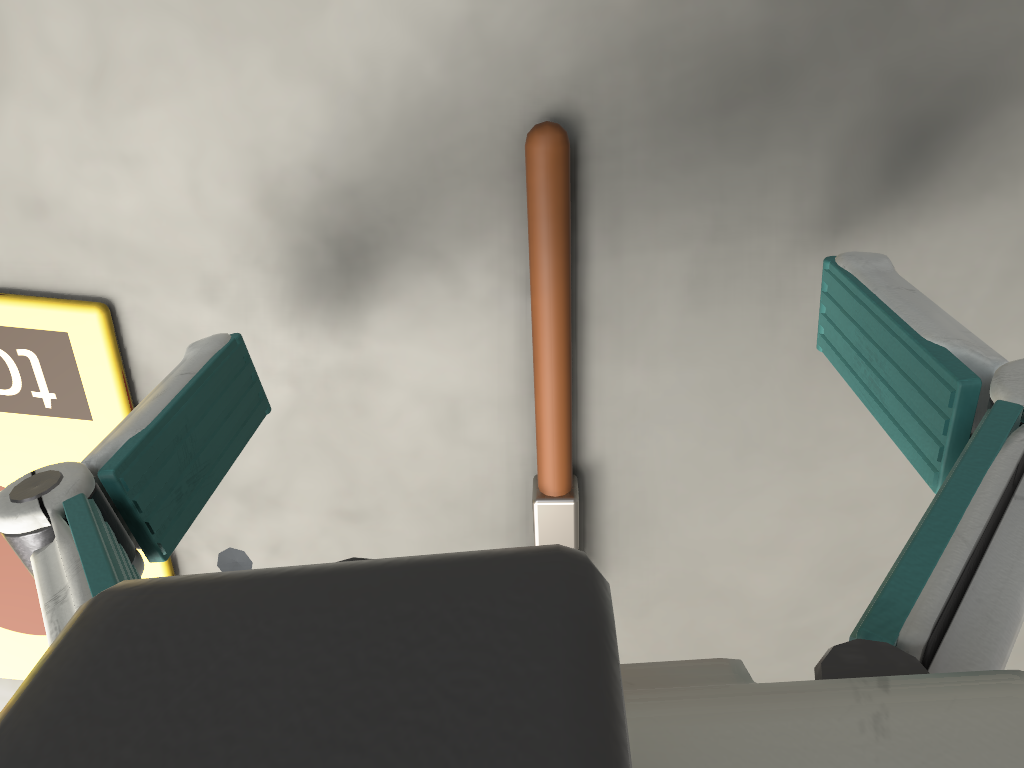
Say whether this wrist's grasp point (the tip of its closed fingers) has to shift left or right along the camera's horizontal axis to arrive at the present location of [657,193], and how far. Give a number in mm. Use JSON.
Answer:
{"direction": "right", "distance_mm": 38}

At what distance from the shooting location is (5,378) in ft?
0.737

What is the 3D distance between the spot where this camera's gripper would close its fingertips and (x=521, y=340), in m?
0.043

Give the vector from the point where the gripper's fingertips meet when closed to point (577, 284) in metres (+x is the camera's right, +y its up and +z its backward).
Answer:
(0.017, 0.018, -0.032)

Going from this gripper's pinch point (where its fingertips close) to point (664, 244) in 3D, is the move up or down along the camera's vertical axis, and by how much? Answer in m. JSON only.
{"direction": "up", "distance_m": 0.029}

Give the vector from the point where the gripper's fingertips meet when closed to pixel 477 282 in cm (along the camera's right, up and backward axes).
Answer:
(-1.4, 1.9, -3.3)

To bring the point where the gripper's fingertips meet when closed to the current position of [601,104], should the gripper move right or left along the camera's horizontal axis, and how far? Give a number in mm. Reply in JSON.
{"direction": "right", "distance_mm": 21}

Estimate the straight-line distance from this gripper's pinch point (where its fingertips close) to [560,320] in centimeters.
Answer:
2.9

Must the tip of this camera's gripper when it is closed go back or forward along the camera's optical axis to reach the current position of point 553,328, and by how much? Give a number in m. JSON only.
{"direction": "forward", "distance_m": 0.026}

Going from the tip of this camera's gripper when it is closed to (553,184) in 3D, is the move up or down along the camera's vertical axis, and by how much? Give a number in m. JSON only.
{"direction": "up", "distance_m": 0.041}

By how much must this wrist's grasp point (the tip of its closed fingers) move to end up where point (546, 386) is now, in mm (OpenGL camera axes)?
(8, -13, -36)

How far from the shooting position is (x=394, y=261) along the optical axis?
20.3 cm

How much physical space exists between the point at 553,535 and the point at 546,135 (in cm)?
13.3

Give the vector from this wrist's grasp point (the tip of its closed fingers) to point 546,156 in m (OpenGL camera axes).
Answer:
(0.006, 0.047, -0.002)

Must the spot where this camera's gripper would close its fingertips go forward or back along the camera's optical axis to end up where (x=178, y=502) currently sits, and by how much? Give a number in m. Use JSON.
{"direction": "back", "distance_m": 0.029}

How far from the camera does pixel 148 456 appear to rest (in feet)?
0.441

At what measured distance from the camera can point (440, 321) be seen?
0.213 meters

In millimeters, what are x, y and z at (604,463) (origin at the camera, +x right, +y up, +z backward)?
(33, -28, -239)
